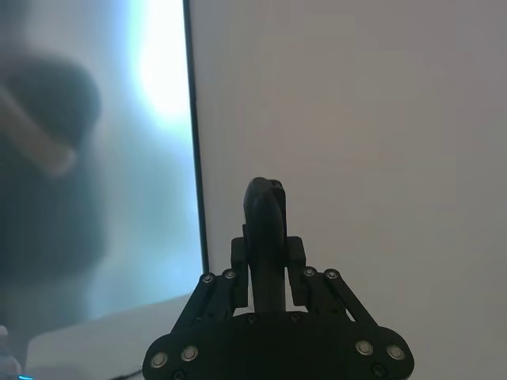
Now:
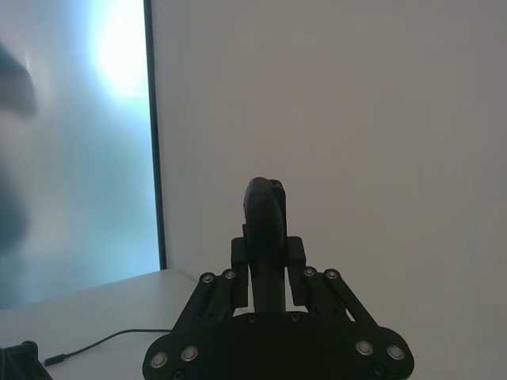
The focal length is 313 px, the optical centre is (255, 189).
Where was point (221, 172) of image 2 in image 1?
hidden
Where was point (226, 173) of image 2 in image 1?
hidden
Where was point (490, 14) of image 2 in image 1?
out of view
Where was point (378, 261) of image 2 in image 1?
[431, 298]
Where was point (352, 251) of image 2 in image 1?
[402, 285]
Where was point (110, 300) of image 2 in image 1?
[160, 322]
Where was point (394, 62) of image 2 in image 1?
[442, 97]
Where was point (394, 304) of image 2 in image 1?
[452, 344]
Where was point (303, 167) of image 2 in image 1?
[348, 198]
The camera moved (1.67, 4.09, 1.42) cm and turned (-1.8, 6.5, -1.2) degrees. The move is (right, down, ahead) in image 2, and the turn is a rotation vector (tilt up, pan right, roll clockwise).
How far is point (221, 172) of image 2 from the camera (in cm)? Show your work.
In image 1: hidden, so can't triangulate
Depth ≈ 76.4 cm
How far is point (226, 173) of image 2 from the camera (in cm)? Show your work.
In image 1: hidden, so can't triangulate
Depth ≈ 74.7 cm
